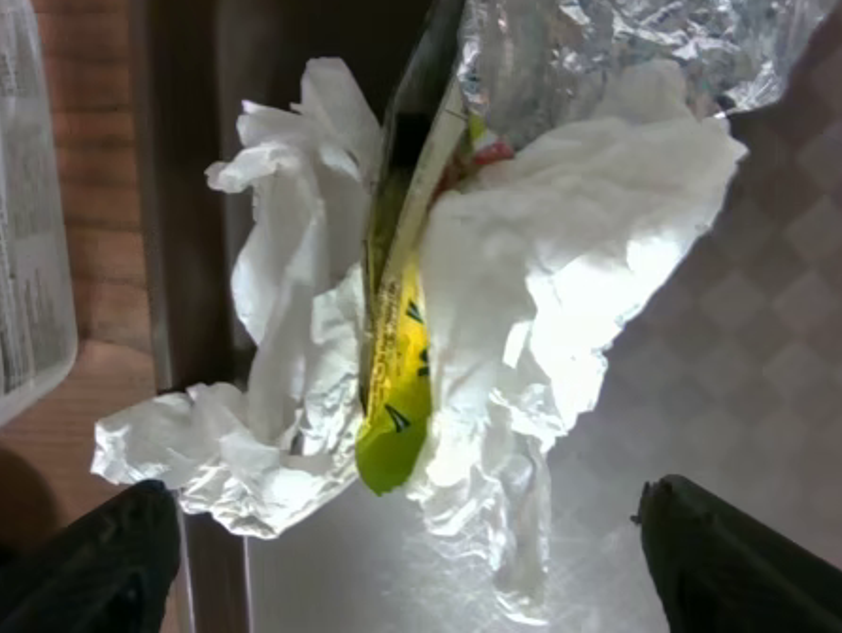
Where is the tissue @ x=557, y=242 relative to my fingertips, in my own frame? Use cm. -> 2.7 to the right, 3.4 up and 2.7 forward
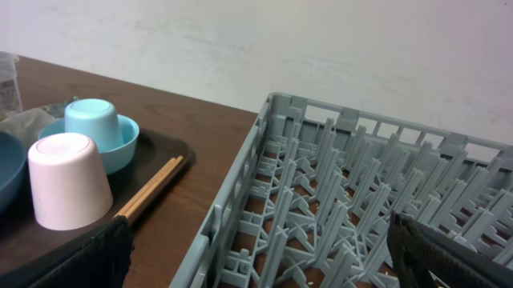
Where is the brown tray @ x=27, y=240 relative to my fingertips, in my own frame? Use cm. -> 22.4 to the left, 12.2 down and 11.8 forward
